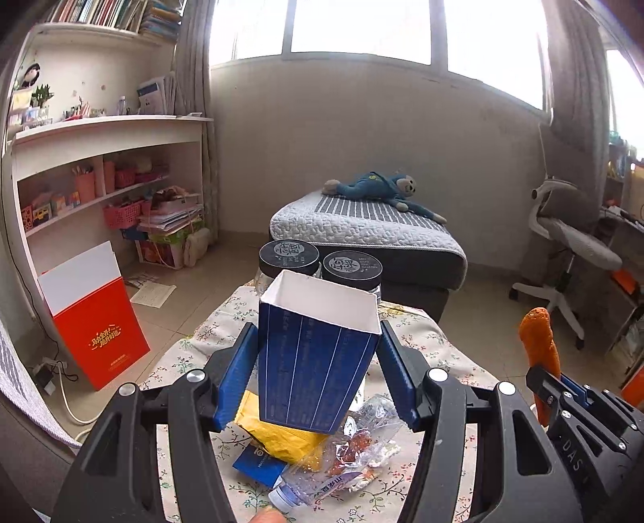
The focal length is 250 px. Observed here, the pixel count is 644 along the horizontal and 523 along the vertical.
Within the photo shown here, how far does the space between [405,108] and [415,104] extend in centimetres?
6.0

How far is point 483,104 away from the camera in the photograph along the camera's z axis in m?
0.845

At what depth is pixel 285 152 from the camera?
1.149 metres

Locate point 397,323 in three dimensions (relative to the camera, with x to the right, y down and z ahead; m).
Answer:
(0.159, 0.113, 0.468)

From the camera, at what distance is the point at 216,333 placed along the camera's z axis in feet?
1.399

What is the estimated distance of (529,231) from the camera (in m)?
1.064

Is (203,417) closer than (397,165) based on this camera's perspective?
Yes

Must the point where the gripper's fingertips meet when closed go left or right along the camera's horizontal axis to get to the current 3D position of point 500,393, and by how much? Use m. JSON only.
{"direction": "right", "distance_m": 0.060}

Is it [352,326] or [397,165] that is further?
[397,165]

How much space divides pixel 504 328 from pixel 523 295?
0.462 meters

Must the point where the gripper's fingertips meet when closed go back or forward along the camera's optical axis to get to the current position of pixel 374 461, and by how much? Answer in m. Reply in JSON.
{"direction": "forward", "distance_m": 0.087}

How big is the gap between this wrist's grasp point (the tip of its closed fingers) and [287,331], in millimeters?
29

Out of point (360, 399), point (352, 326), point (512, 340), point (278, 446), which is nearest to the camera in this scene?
point (352, 326)

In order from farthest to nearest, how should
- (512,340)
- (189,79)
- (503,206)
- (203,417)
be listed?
1. (503,206)
2. (189,79)
3. (512,340)
4. (203,417)

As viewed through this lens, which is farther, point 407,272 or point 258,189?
point 258,189

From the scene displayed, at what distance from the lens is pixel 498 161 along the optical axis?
957mm

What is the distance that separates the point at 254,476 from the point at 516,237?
5.200 ft

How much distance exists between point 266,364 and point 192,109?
4.463 feet

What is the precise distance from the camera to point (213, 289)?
100.3 centimetres

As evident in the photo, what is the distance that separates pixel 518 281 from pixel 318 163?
4.514ft

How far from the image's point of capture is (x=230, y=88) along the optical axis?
1.018 metres

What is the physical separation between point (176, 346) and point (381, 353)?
41.3 cm

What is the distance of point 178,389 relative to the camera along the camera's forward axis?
6.6 cm

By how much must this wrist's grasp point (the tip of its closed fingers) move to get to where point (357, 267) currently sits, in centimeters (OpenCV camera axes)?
(6.0, -3.4, 23.8)

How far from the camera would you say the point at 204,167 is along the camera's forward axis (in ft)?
3.771

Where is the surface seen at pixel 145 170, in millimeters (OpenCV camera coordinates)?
(-841, -473, 943)

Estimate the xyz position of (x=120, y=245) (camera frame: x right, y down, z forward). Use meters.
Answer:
(-1.073, -0.117, 1.047)
